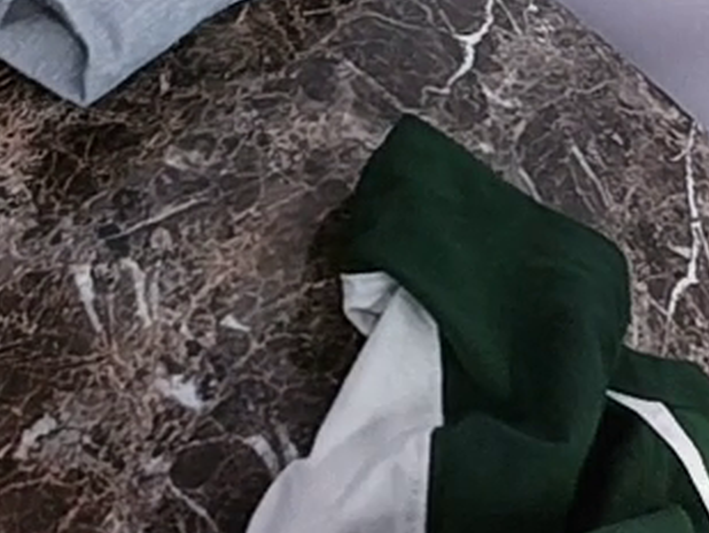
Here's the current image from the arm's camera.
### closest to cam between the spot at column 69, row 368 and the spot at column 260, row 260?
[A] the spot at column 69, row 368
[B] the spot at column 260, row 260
A

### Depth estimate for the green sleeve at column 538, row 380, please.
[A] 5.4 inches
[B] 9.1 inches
B

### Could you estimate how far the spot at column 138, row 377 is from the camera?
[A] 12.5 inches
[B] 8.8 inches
B

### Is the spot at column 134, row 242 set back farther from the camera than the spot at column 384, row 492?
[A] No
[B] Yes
B

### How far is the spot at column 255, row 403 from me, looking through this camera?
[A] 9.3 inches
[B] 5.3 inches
A

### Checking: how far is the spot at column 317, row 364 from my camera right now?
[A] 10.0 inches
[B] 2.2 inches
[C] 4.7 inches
A

